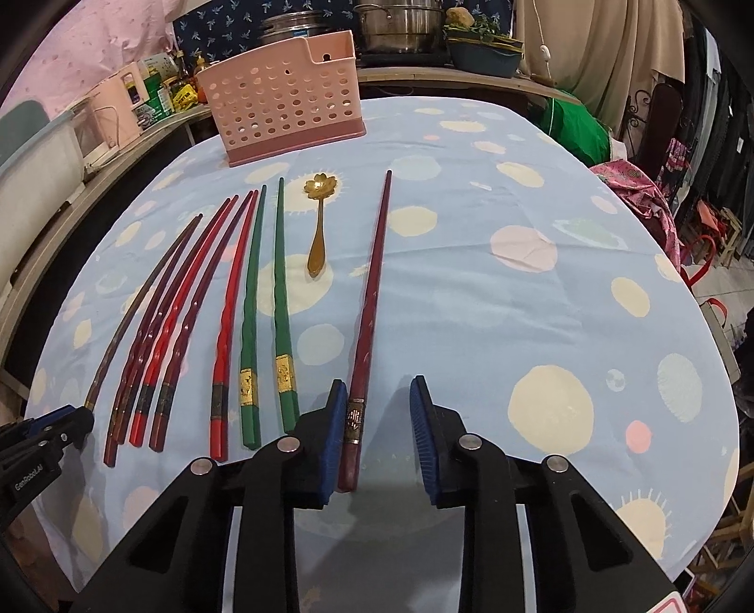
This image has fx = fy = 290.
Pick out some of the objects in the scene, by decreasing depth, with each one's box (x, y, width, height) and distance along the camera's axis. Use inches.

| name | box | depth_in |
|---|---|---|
| green plastic bag | [539, 99, 71, 68] | 25.5 |
| pink plastic basket | [197, 31, 169, 135] | 9.9 |
| gold spoon | [304, 173, 33, 105] | 9.0 |
| dark red chopstick | [130, 196, 108, 251] | 6.1 |
| green chopstick | [274, 177, 25, 256] | 5.0 |
| green chopstick | [239, 185, 28, 265] | 5.0 |
| dark red chopstick | [210, 191, 49, 271] | 4.8 |
| dark red chopstick | [149, 191, 109, 261] | 4.7 |
| dark red chopstick | [338, 170, 54, 322] | 4.3 |

